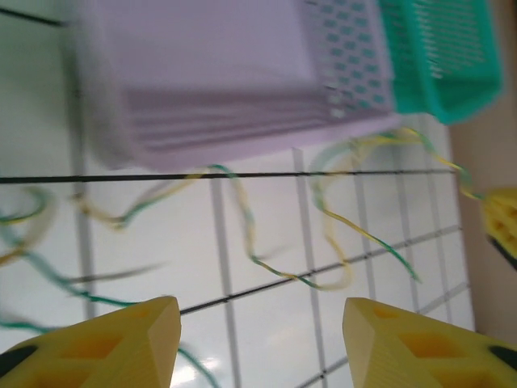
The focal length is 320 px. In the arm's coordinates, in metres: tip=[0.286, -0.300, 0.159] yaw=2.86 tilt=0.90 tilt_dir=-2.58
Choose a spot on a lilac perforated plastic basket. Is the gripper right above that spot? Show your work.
Lilac perforated plastic basket: pixel (192, 82)
Where the gripper would land: (113, 277)
Error right in the image ≈ 0.048 m
Error up in the image ≈ 0.149 m
Image right, in the arm's axes = (cos(yaw), sin(yaw)) = (cos(2.86), sin(2.86)) = (-0.961, 0.278)
Image up, in the arm's axes = (-sin(yaw), cos(yaw)) = (-0.278, -0.961)
Move = error right × image right + error up × image up = 0.048 × (-0.961, 0.278) + 0.149 × (-0.278, -0.961) = (-0.088, -0.130) m
Target = tip + move = (0.286, -0.300) + (-0.088, -0.130) = (0.198, -0.430) m
Distance to move = √((-0.088)² + (-0.130)²) = 0.157 m
Lined up (within 0.02 m)? 0.157 ≥ 0.02, so no
